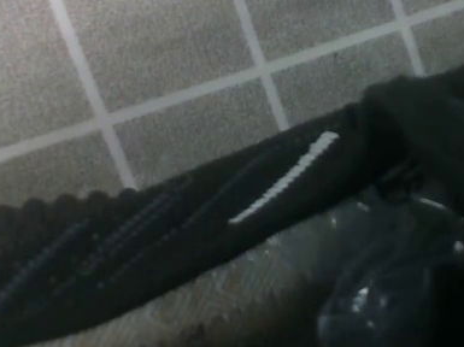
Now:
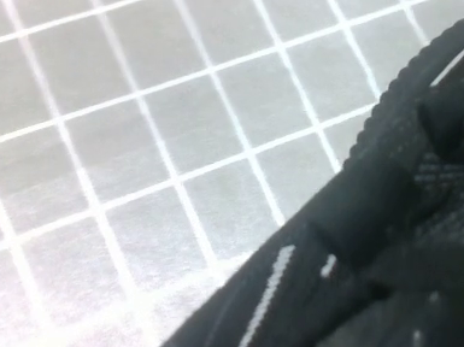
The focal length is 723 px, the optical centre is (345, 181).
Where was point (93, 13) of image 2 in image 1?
out of view
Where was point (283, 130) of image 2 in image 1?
[185, 73]
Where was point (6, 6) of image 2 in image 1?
out of view
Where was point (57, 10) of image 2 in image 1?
out of view
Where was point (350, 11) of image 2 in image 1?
out of view
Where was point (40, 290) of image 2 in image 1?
out of view
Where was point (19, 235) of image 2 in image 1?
out of view
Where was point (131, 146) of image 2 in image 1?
out of view
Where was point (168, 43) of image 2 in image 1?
out of view
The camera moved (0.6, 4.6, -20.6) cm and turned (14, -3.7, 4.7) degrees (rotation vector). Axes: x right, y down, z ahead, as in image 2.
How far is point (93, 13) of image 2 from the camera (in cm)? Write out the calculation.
Same point in image 1: out of view, so can't triangulate
Estimated depth: about 37.4 cm
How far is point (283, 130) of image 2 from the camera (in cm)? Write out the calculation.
Same point in image 1: (185, 73)
Lens distortion: small
Without the rotation = (185, 73) rotated by (-14, 3.7, -4.7) degrees = (233, 262)
Parallax in y = 262 - 130 = 132 px
Pixels from centre = 262 - 181 = 81 px
Depth = (focal length * move down - pixels from centre * move ahead) / parallax = (723 * 4.6 - 81 * (-20.6)) / 132 = (3325.8 - (-1668.6)) / 132 = 4994.4 / 132 = 37.8 cm
